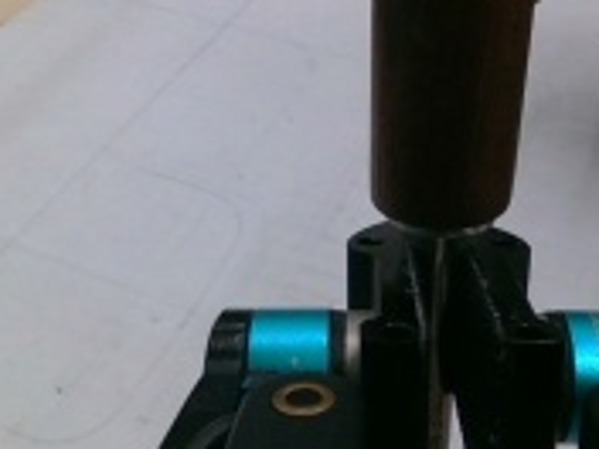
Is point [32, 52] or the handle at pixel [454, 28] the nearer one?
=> The handle at pixel [454, 28].
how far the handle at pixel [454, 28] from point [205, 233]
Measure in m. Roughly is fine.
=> 0.29 meters.
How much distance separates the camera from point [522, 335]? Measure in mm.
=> 77 millimeters.
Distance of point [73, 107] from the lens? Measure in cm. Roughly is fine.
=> 43 centimeters.
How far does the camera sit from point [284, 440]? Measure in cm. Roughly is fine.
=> 6 centimeters.
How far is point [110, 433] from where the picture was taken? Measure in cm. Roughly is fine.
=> 29 centimeters.
